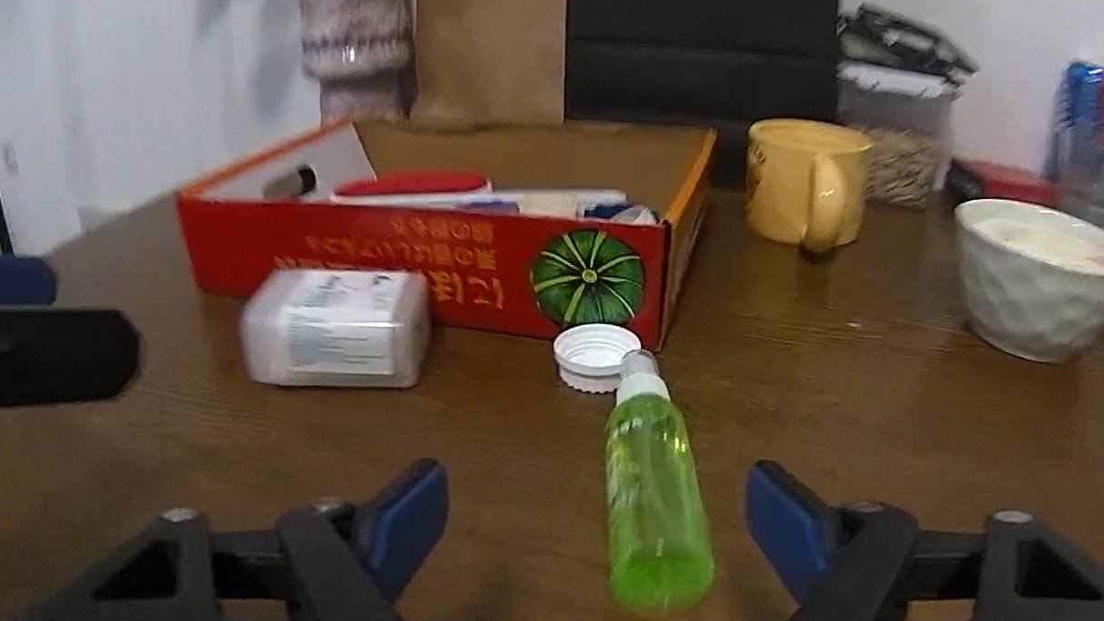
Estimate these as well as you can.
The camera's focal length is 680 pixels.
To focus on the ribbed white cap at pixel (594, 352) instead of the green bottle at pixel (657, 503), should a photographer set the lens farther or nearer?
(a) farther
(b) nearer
a
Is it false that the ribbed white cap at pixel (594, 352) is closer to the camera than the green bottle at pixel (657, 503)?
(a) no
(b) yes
b
